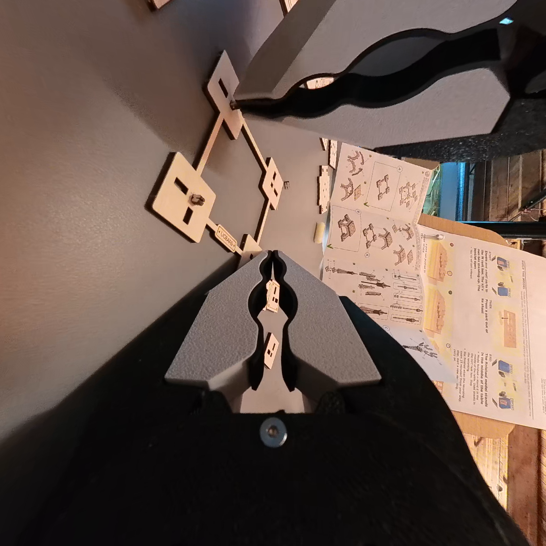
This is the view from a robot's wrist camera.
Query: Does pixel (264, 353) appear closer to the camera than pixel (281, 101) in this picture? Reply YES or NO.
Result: NO
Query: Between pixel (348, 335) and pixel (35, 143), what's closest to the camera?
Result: pixel (35, 143)
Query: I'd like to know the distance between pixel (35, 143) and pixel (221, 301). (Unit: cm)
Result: about 6.6 cm
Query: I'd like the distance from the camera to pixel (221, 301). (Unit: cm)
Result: about 9.1 cm
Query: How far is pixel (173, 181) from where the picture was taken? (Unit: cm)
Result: about 8.4 cm
